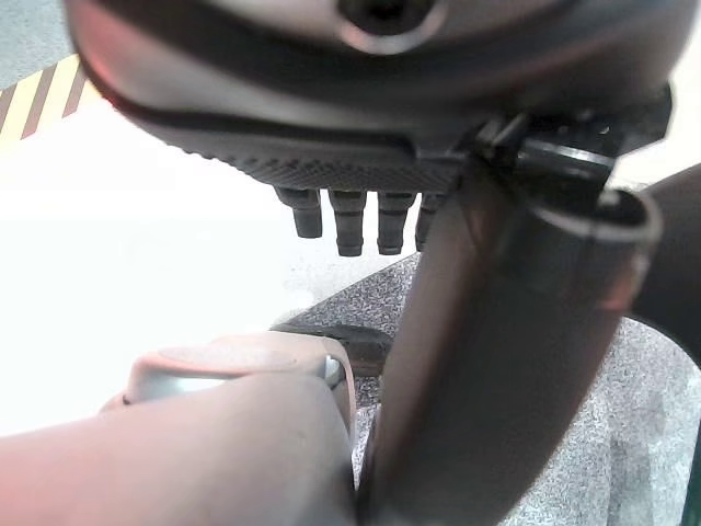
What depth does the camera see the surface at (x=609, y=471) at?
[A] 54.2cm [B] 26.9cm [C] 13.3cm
[A] 54.2cm
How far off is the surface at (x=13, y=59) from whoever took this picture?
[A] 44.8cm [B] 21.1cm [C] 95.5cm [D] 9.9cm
[A] 44.8cm
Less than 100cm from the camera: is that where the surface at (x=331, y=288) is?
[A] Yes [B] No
[A] Yes
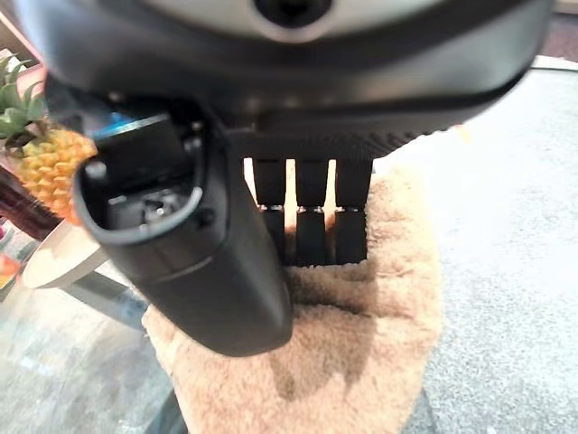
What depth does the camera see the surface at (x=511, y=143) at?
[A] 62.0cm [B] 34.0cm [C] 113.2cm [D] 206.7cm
[A] 62.0cm
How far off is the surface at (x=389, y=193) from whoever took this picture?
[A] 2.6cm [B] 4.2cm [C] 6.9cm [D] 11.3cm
[D] 11.3cm
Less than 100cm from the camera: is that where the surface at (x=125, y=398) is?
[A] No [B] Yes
[B] Yes
